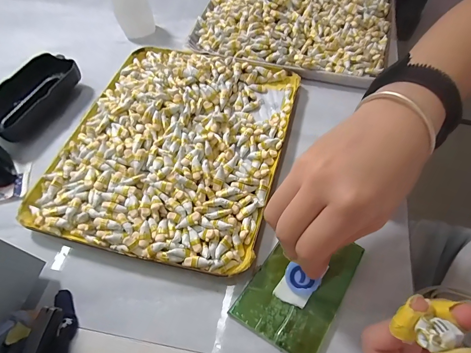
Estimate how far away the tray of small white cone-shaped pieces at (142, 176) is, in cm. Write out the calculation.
Opposite edges: (24, 196), (254, 257)
Physical span ≈ 22.9 cm
Span in the image = sqrt((254 - 24)^2 + (257 - 196)^2) = 238 px
Focal length ≈ 290 px
Distance from the camera = focal length * physical span / span in the image = 290 * 22.9 / 238 = 27.9 cm
